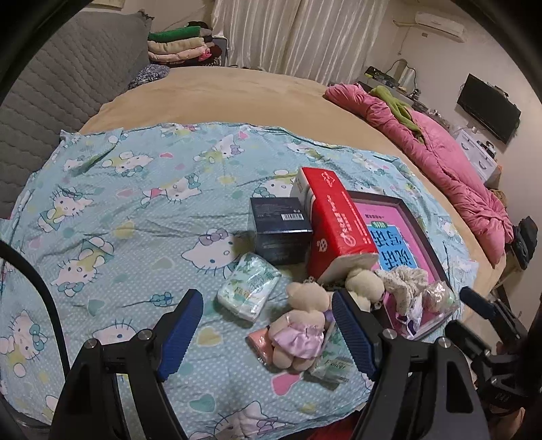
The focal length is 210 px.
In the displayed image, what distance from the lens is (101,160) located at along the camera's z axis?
34.3 cm

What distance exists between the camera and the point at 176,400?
15.6 cm

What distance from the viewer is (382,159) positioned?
637 mm

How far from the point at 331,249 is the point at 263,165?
0.942ft

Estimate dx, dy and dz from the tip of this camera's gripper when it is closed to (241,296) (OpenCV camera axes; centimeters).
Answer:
(-3.2, 3.6, 10.5)

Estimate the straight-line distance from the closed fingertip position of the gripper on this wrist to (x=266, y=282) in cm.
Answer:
12.9

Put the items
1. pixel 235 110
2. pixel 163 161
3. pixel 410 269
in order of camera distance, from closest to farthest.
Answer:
pixel 410 269
pixel 163 161
pixel 235 110

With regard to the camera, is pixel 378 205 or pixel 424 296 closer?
pixel 424 296

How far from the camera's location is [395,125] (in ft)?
2.588

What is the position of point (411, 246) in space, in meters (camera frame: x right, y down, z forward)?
(0.316, 0.022, 0.385)

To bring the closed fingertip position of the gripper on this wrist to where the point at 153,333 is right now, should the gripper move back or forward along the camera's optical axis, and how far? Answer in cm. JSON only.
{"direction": "back", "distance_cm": 5.9}

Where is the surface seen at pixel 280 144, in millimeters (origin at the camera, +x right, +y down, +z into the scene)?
(32, -247, 519)

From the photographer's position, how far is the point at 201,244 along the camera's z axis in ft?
0.964

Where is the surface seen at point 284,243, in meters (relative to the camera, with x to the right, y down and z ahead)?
(0.020, 0.009, 0.273)

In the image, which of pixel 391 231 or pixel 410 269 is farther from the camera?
pixel 391 231

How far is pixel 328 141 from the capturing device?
0.602 m

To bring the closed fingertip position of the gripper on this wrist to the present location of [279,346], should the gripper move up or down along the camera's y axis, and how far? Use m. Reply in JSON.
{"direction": "down", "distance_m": 0.080}

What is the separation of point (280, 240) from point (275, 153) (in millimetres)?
305

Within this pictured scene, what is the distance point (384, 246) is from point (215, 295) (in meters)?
0.319

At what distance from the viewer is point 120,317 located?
19.3 cm

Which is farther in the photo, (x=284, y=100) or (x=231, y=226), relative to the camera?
(x=284, y=100)

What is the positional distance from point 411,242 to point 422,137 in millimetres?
851

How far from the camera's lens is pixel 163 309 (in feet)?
0.716

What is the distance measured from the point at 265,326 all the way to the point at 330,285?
0.103m

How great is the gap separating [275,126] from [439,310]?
609 millimetres

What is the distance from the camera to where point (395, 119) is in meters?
0.810

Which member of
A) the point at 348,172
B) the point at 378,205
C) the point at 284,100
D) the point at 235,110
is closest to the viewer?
the point at 378,205
